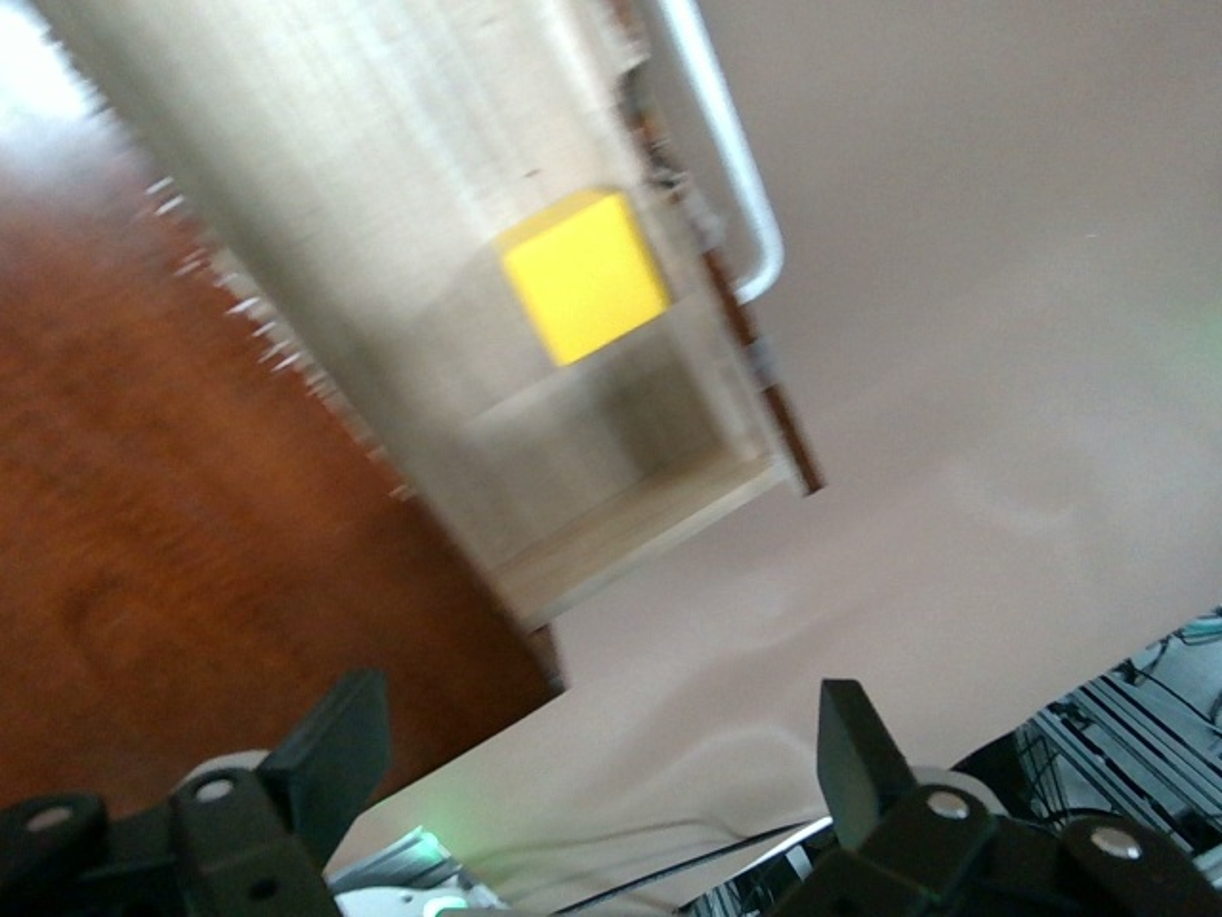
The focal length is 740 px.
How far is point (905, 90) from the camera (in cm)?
44.2
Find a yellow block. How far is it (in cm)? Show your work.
Position in the image: (579, 266)
Edges: (522, 305), (643, 241)
Span in the image = √((643 − 522)² + (305 − 241)²) = 137 px
Actual span ≈ 5.1 cm
Distance = focal length × actual span / span in the image = 740 × 5.1 / 137 = 27.5 cm
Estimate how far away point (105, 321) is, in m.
0.211
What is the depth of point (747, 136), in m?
0.434
